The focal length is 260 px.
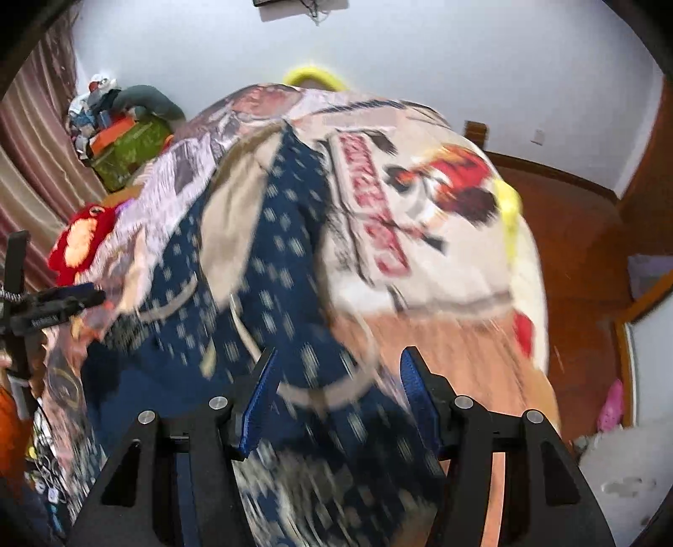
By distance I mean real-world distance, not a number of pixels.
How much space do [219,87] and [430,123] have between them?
4.299 ft

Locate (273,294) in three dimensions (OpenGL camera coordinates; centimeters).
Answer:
(-5.1, -0.8, -19.4)

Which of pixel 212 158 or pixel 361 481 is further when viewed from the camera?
pixel 212 158

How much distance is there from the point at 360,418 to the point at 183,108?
5.898ft

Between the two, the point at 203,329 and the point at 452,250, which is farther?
the point at 452,250

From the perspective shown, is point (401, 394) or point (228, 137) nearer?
point (401, 394)

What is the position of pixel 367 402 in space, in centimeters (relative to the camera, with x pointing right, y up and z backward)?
(1.8, -7.6, -15.4)

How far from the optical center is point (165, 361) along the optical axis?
0.226 meters

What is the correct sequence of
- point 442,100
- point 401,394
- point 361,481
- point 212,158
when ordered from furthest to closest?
point 442,100
point 212,158
point 401,394
point 361,481

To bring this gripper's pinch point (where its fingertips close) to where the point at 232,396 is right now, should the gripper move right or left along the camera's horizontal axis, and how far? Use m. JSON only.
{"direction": "left", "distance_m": 0.038}

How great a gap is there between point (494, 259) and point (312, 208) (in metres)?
0.204

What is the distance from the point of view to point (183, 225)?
28.4cm

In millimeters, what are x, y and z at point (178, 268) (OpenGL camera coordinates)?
(-192, 19, -267)

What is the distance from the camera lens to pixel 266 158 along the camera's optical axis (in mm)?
295

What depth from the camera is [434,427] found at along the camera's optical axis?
0.223ft

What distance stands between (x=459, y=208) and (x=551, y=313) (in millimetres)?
807

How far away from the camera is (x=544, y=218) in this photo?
3.101 feet

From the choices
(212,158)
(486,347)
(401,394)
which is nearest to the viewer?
(401,394)

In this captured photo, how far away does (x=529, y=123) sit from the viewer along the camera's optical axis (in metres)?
0.901

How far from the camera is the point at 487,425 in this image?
0.061m

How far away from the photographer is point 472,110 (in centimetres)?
96.9

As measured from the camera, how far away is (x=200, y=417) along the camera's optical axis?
0.064 metres

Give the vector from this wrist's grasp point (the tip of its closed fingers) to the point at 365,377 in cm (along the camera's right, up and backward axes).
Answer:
(1.6, -2.6, -3.4)

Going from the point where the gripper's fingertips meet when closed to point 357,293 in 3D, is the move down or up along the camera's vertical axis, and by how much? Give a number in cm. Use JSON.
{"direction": "up", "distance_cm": 2.7}

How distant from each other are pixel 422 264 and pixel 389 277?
0.151ft

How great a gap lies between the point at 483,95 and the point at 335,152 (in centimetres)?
117.4

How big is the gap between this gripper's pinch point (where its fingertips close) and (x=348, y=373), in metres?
0.042
